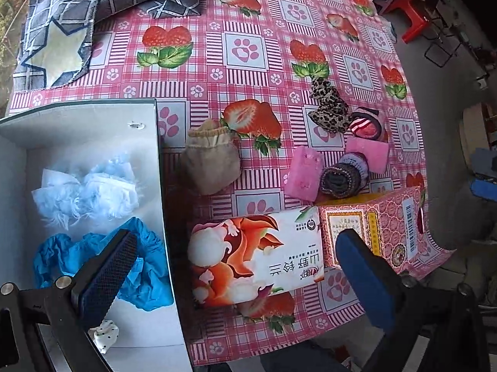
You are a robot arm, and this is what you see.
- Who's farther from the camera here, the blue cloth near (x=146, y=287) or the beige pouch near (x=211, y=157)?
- the beige pouch
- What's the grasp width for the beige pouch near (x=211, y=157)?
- approximately 6.4 centimeters
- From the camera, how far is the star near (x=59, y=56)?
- approximately 24.8 centimeters
